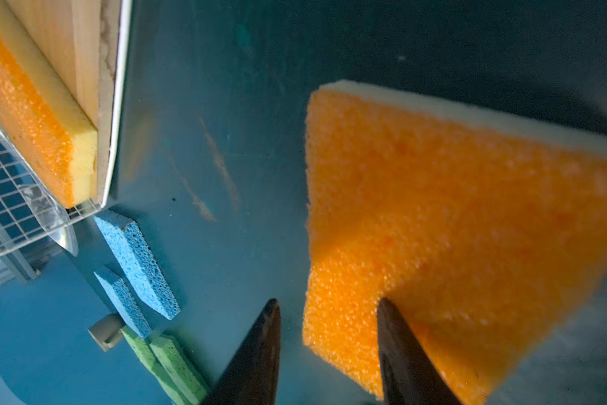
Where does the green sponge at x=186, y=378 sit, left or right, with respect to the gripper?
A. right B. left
B.
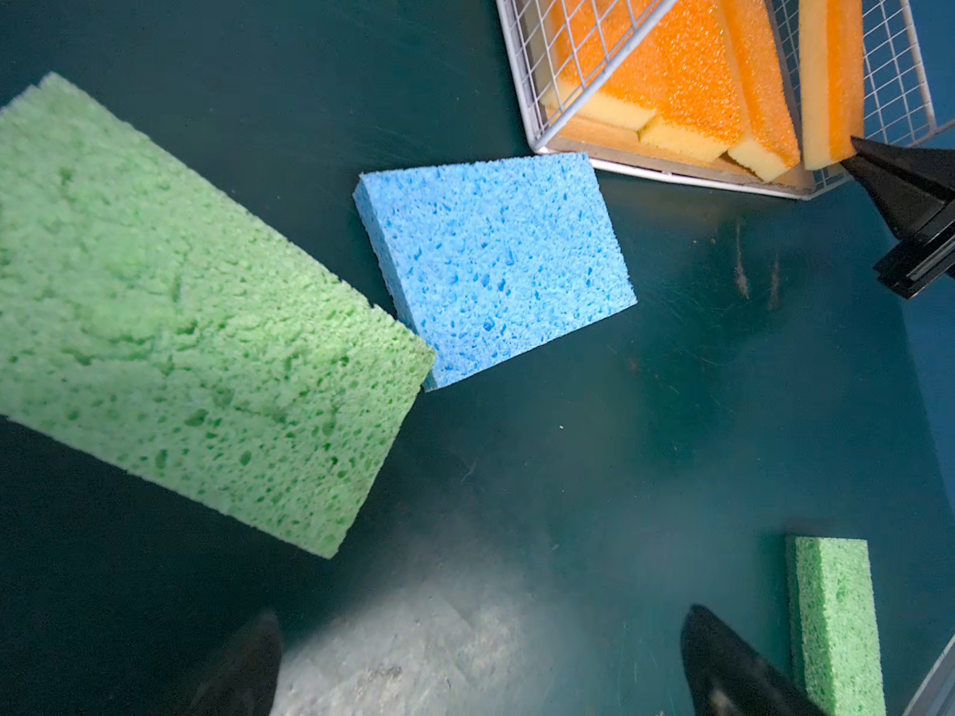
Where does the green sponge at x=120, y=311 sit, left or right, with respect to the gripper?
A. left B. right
A.
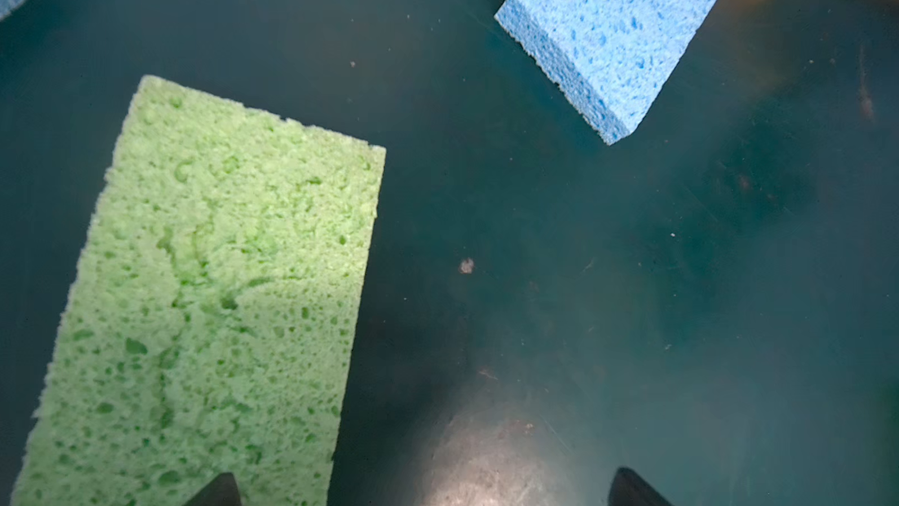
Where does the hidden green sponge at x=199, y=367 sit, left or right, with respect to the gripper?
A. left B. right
A.
